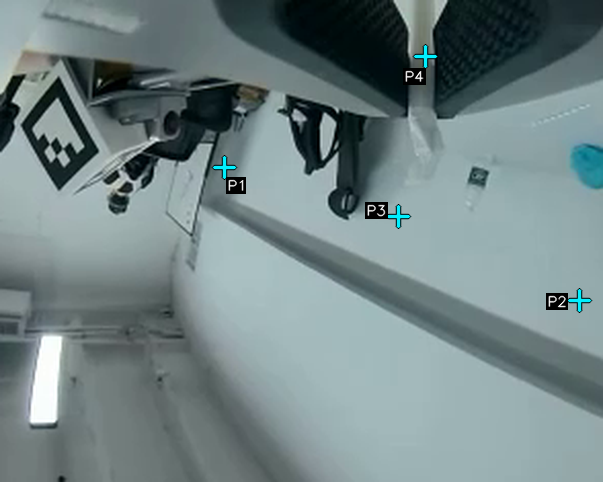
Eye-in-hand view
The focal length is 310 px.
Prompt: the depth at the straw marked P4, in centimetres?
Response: 10.0

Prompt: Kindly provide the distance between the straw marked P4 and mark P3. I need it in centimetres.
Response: 148.8

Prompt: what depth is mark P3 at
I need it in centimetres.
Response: 152.0

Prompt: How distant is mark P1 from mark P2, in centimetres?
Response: 362.1

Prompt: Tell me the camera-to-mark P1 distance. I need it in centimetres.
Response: 370.7

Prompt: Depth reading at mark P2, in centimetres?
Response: 75.8

